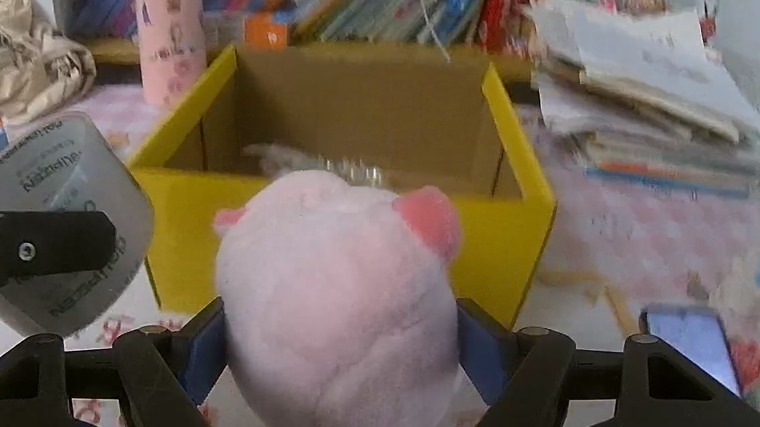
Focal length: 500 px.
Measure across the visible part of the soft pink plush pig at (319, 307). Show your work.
Real span: about 5.4 cm
Opposite edges: (225, 306), (455, 310)
Apparent span = sqrt((455 - 225)^2 + (310 - 306)^2) = 230 px
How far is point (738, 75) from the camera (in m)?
0.765
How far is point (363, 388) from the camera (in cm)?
10.1
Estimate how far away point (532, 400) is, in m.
0.067
